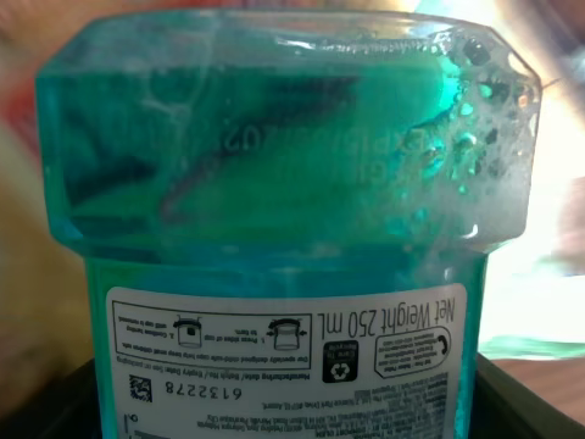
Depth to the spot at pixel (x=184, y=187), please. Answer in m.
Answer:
0.056 m.
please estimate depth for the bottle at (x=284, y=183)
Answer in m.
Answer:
0.056 m.
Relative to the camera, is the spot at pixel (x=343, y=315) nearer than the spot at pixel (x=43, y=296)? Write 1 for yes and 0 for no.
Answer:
1
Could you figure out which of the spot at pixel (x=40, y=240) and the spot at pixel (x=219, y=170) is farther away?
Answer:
The spot at pixel (x=40, y=240).
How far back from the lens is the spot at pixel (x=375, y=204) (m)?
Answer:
0.058 m.
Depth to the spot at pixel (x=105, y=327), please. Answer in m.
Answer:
0.062 m.
